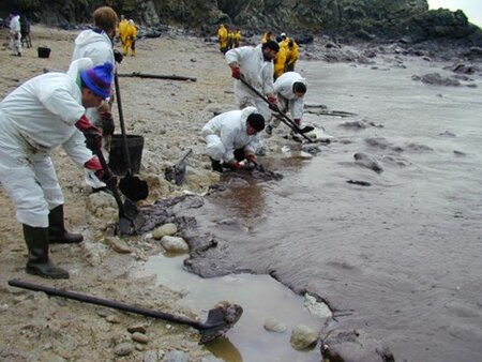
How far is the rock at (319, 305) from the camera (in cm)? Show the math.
Opposite edges: (303, 298), (332, 315)
Physical size ≈ 25.7 cm
Size in pixels = √((332 − 303)² + (315 − 298)²) = 34 px
Focal length ≈ 500 px
Depth = focal length × physical size ÷ size in pixels = 500 × 25.7 ÷ 34 = 377.9 cm
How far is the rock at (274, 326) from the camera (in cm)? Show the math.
Opposite edges: (263, 324), (286, 328)
Physical size ≈ 16.4 cm
Size in pixels = √((286 − 263)² + (328 − 324)²) = 23 px
Depth = focal length × physical size ÷ size in pixels = 500 × 16.4 ÷ 23 = 356.5 cm
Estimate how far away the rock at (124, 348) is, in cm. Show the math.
Opposite edges: (114, 349), (133, 349)
Physical size ≈ 11.8 cm
Size in pixels = 133 − 114 = 19 px
Depth = focal length × physical size ÷ size in pixels = 500 × 11.8 ÷ 19 = 310.5 cm
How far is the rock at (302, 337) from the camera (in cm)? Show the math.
Opposite edges: (290, 337), (318, 337)
Physical size ≈ 18.9 cm
Size in pixels = 318 − 290 = 28 px
Depth = focal length × physical size ÷ size in pixels = 500 × 18.9 ÷ 28 = 337.5 cm
